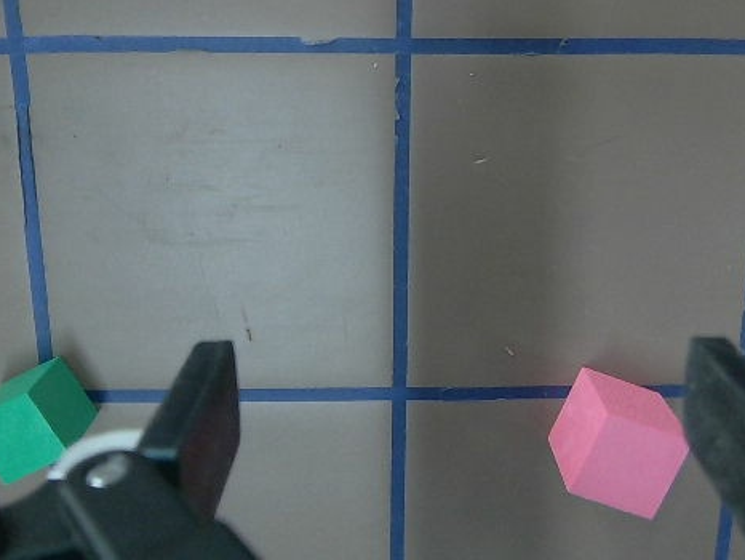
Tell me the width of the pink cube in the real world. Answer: 8.5 cm
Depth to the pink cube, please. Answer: 45.5 cm
